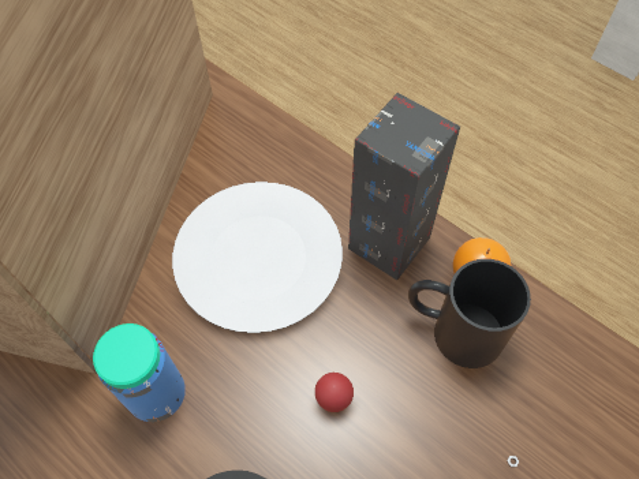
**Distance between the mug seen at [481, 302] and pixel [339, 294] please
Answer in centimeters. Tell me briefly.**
Around 15.5 centimetres.

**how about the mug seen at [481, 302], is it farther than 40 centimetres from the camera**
Yes.

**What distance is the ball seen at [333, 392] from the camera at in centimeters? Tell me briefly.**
65.8 centimetres or so.

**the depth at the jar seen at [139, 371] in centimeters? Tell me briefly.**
Approximately 57.9 centimetres.

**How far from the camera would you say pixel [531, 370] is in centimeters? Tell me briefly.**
Around 70.7 centimetres.

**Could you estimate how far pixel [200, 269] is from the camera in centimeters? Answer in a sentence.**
That's 75.9 centimetres.

